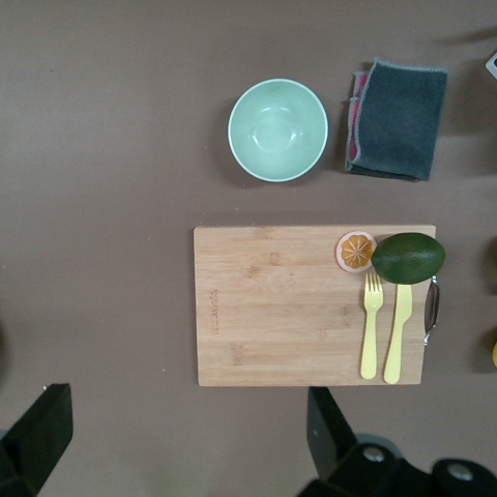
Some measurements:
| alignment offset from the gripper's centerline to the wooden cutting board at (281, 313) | right: 10.2 cm; down: 7.7 cm |
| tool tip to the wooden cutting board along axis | 40.1 cm |
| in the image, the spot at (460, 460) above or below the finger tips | below |
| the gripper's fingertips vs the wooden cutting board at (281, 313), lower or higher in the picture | lower |
